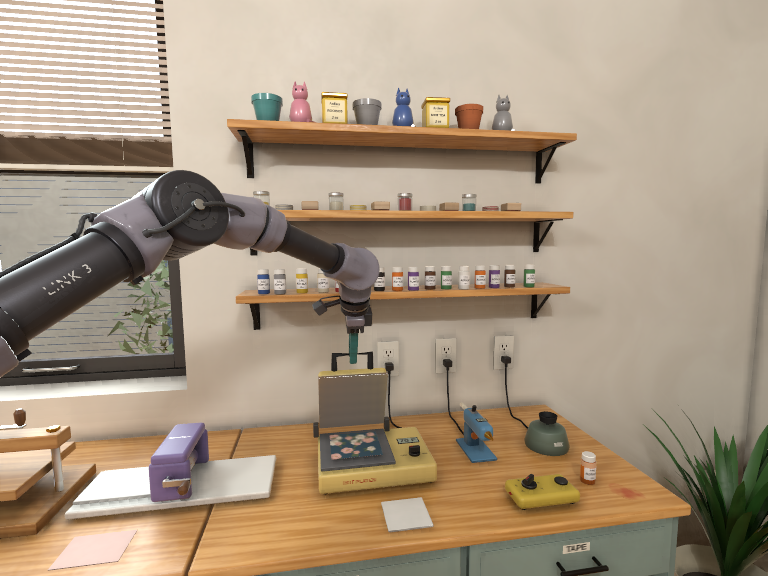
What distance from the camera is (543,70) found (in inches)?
50.16

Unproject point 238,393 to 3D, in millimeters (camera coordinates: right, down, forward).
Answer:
(-437, 317, 1221)

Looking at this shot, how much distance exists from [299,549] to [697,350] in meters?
1.518

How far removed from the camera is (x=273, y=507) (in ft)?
2.812

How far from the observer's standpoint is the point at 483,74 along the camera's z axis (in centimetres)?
124.4

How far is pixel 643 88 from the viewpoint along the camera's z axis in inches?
52.67

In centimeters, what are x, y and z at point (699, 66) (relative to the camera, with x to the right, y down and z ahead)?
(106.0, -74.4, 136.4)

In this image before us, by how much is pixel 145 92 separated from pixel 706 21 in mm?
1798

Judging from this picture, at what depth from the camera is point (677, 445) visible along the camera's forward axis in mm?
1514

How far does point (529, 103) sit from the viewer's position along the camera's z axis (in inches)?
50.31

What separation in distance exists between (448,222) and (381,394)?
22.59 inches

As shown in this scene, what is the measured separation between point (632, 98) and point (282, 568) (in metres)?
1.620

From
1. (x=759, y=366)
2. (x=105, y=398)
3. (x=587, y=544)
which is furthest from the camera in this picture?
(x=759, y=366)

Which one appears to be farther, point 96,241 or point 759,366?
point 759,366

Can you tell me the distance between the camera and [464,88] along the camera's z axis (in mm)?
1238

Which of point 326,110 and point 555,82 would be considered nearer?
point 326,110

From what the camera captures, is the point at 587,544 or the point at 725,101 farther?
the point at 725,101

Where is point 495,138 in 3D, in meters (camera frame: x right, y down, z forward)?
(0.310, -0.416, 1.129)

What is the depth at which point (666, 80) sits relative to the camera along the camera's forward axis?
134.9 cm

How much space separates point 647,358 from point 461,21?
128.9 cm

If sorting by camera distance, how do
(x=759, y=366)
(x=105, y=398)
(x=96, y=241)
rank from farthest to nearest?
(x=759, y=366)
(x=105, y=398)
(x=96, y=241)

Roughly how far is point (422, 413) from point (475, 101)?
99.9 centimetres

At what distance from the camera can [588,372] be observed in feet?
4.647
